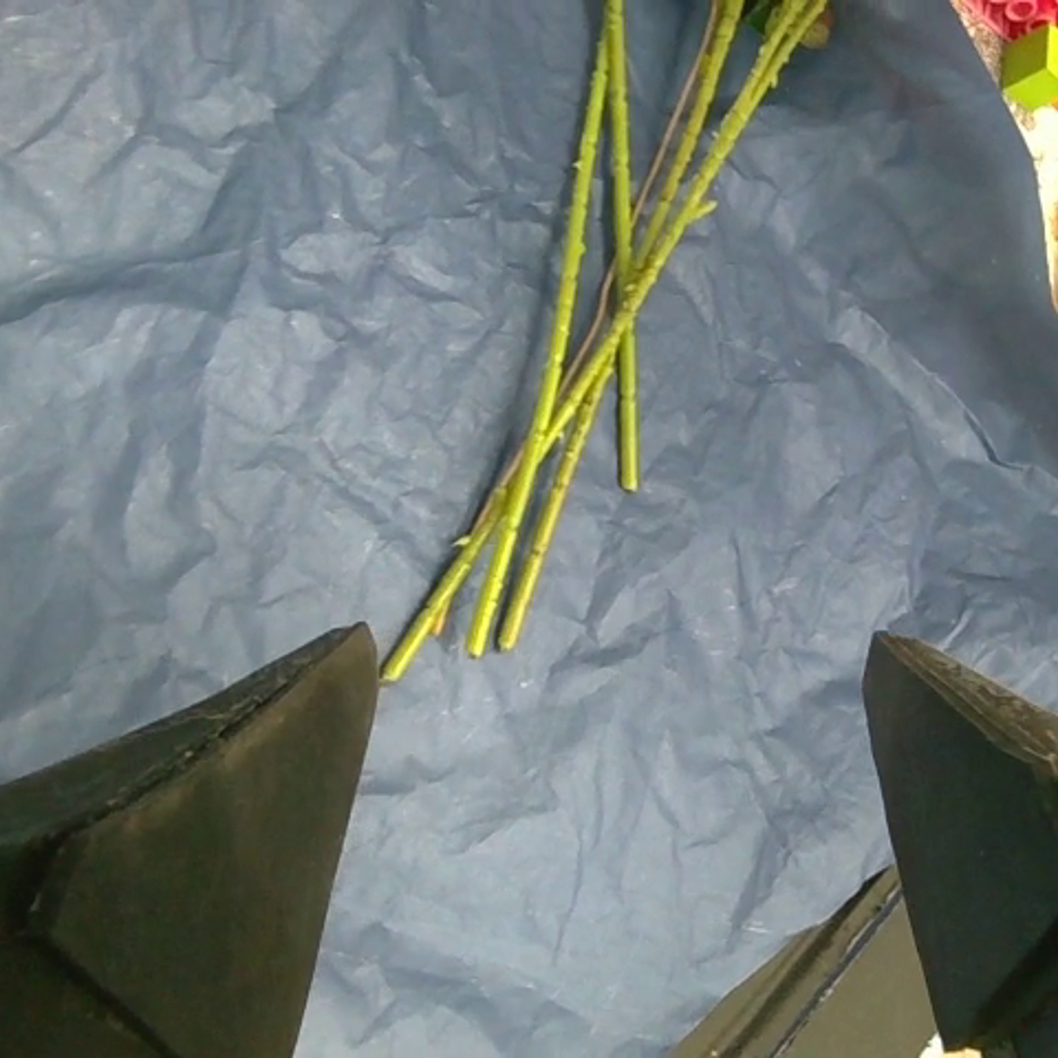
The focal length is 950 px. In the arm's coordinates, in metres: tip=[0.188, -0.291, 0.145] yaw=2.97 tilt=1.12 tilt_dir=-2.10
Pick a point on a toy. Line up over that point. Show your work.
Toy: at (1041, 56)
Where the gripper would land: (347, 659)
Error right in the picture ≈ 0.307 m
Error up in the picture ≈ 0.283 m
Picture right, in the arm's axes = (cos(yaw), sin(yaw)) = (cos(2.97), sin(2.97)) = (-0.985, 0.171)
Picture up, in the arm's axes = (-sin(yaw), cos(yaw)) = (-0.171, -0.985)
Move = error right * picture right + error up * picture up = 0.307 * (-0.985, 0.171) + 0.283 * (-0.171, -0.985) = (-0.351, -0.226) m
Target = tip + move = (0.188, -0.291) + (-0.351, -0.226) = (-0.163, -0.517) m
Length of the move = sqrt((-0.351)^2 + (-0.226)^2) = 0.417 m
Lined up to begin with (within 0.02 m)? 0.417 >= 0.02, so no
